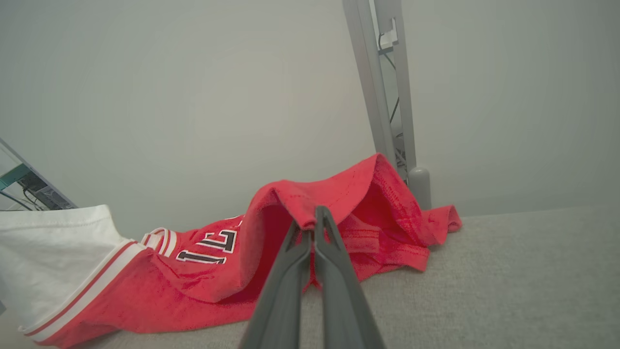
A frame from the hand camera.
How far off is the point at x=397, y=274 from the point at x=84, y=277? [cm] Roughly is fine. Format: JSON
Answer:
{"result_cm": 26}
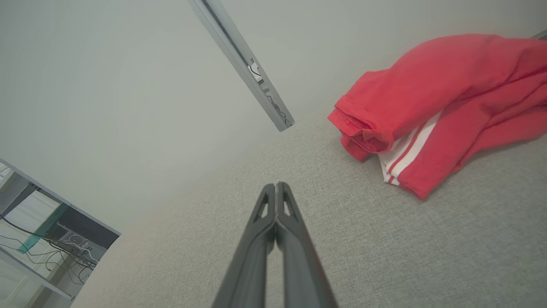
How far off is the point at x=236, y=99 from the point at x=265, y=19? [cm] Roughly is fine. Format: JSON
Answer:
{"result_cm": 25}
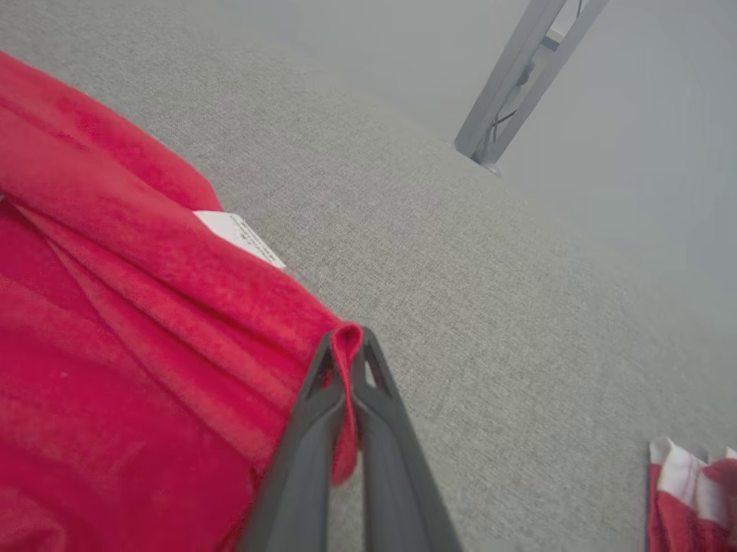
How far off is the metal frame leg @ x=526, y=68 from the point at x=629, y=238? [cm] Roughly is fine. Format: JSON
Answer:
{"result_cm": 27}
